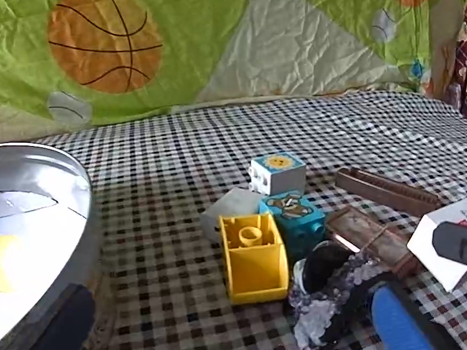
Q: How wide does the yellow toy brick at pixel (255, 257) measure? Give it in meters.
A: About 0.033 metres.
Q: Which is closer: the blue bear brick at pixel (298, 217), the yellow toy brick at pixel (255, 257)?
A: The yellow toy brick.
